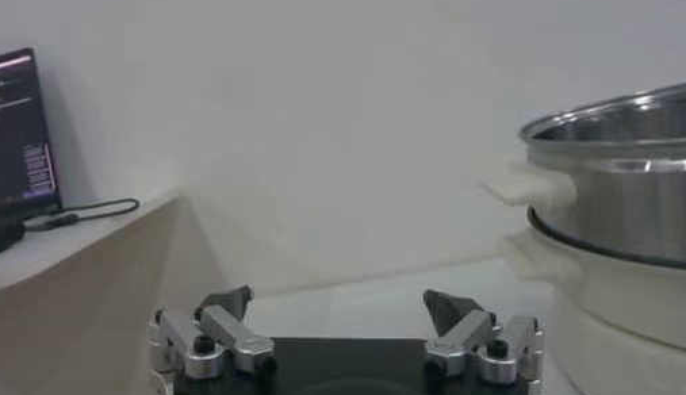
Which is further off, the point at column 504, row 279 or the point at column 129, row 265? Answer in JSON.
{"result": "point at column 129, row 265"}
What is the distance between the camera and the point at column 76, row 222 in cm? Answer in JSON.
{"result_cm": 53.5}
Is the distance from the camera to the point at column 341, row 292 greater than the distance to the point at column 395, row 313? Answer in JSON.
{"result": true}
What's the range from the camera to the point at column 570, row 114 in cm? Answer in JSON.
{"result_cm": 45.0}
